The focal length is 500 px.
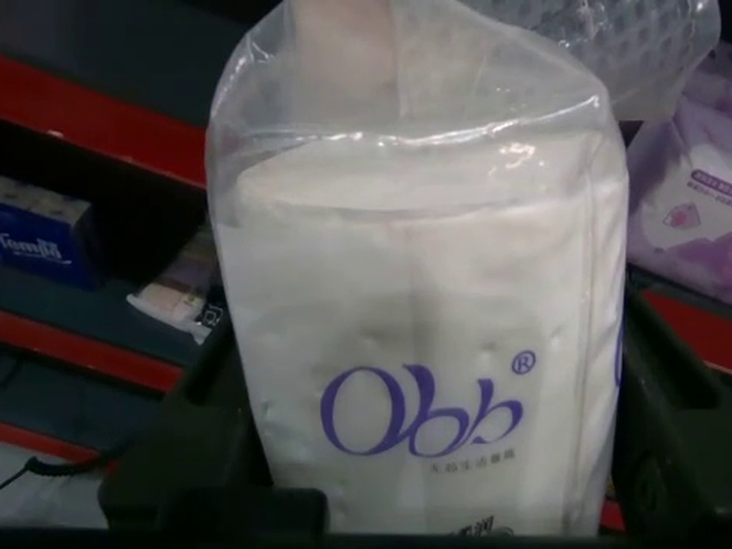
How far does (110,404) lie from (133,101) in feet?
2.725

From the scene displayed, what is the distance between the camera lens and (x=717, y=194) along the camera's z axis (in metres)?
0.267

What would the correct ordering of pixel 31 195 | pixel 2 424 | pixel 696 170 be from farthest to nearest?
1. pixel 2 424
2. pixel 31 195
3. pixel 696 170

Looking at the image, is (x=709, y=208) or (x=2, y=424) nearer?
(x=709, y=208)

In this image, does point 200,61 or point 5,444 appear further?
point 5,444

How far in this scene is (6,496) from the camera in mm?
937

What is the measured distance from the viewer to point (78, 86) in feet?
1.018

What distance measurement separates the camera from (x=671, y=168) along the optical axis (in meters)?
0.272

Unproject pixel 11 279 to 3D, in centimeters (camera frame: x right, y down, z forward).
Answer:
(-46.4, 0.7, 66.7)

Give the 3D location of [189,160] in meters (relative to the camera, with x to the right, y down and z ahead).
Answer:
(-0.111, -0.072, 0.317)

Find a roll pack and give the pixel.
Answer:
[424,351]

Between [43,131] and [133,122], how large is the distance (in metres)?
0.057

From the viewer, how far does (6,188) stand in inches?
23.31

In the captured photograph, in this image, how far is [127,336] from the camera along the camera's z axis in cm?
66.7

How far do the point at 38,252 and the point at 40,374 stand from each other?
1.537ft

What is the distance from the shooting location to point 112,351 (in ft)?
2.184

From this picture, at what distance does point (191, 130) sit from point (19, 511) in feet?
3.159

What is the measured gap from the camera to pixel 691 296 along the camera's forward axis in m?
0.321
